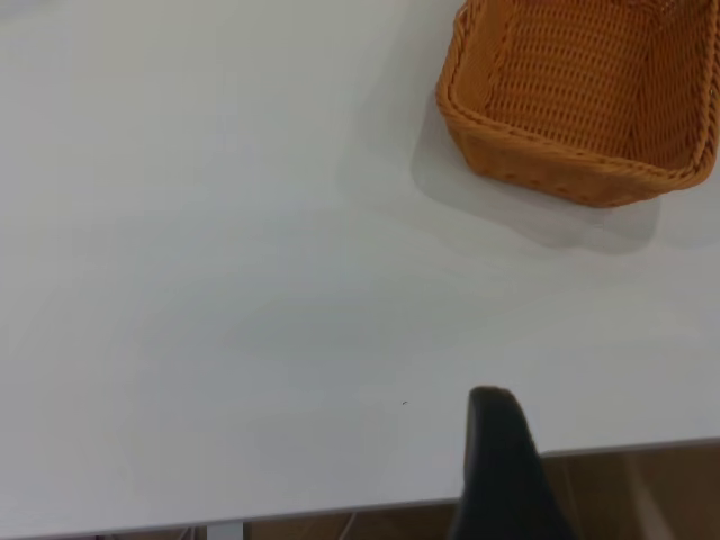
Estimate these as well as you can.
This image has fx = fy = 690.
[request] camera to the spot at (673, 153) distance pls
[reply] 50.5cm
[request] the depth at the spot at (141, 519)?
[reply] 43.4cm
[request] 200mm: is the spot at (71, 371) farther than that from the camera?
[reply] yes
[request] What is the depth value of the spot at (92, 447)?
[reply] 45.2cm
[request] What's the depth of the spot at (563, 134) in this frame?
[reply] 57.3cm
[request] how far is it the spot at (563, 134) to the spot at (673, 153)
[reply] 9.5cm
